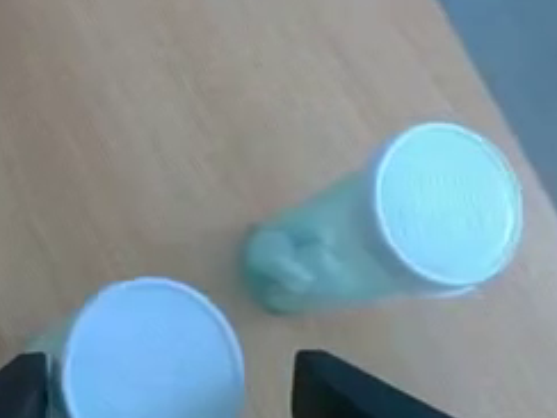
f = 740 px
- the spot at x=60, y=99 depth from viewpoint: 16.6 centimeters
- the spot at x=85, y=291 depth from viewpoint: 15.8 centimeters
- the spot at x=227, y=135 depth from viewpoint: 18.1 centimeters
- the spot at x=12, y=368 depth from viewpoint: 9.2 centimeters
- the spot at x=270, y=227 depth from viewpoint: 17.1 centimeters
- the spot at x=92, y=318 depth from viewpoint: 9.6 centimeters
